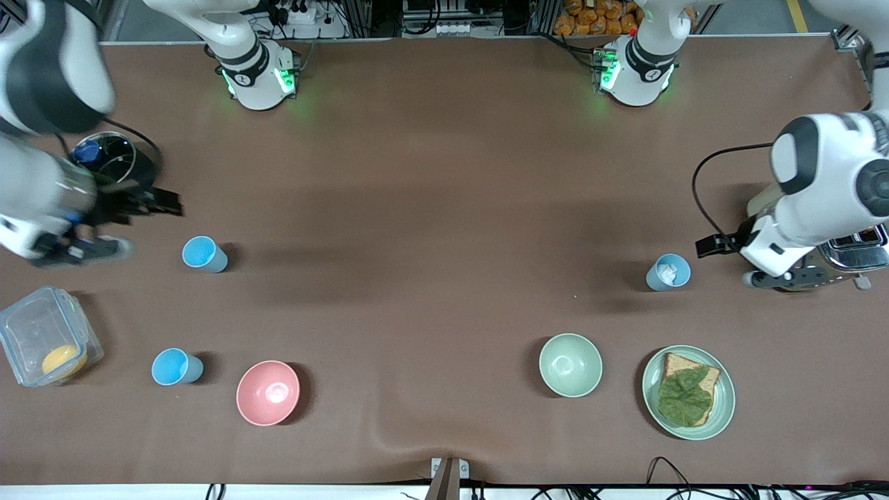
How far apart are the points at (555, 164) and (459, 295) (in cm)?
43.5
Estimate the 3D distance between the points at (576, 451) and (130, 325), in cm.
105.5
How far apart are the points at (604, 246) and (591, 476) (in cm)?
51.1
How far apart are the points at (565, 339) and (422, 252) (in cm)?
39.1
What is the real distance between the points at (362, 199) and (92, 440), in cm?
79.8
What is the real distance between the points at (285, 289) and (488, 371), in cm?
52.0
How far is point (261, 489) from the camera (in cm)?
95.6
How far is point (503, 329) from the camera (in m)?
1.053
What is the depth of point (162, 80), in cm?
132.6
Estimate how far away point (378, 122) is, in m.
1.260
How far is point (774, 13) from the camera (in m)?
2.379
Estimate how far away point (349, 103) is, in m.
1.280
